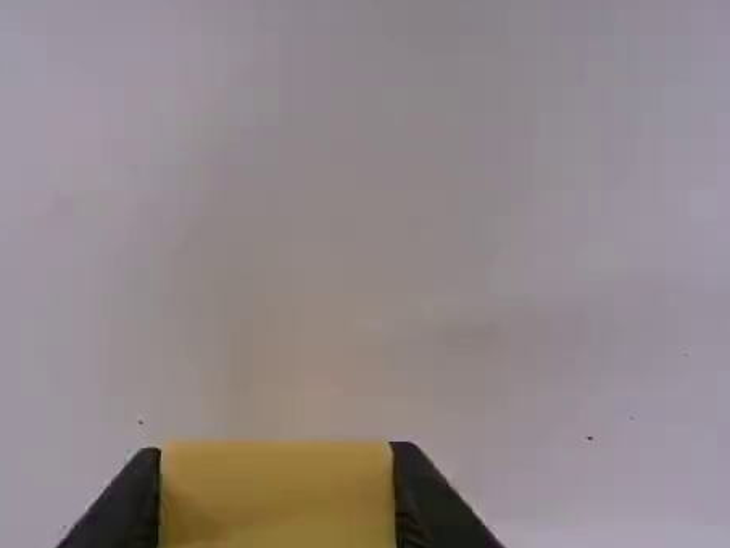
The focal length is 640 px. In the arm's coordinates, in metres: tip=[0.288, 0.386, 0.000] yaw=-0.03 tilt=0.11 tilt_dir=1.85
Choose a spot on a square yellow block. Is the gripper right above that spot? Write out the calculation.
Square yellow block: pixel (276, 532)
Spot straight below the gripper: (285, 481)
Gap right in the picture ≈ -0.001 m
Gap up in the picture ≈ 0.002 m
Picture right, in the arm's axes = (cos(yaw), sin(yaw)) = (cos(-0.03), sin(-0.03)) = (1.000, -0.030)
Picture up, in the arm's axes = (-sin(yaw), cos(yaw)) = (0.030, 1.000)
Move = gap right × picture right + gap up × picture up = -0.001 × (1.000, -0.030) + 0.002 × (0.030, 1.000) = (-0.001, 0.002) m
New position = tip + move = (0.288, 0.386) + (-0.001, 0.002) = (0.287, 0.388) m
Length of the move = √((-0.001)² + 0.002²) = 0.002 m
Lined up (within 0.02 m)? 0.002 < 0.02, so yes
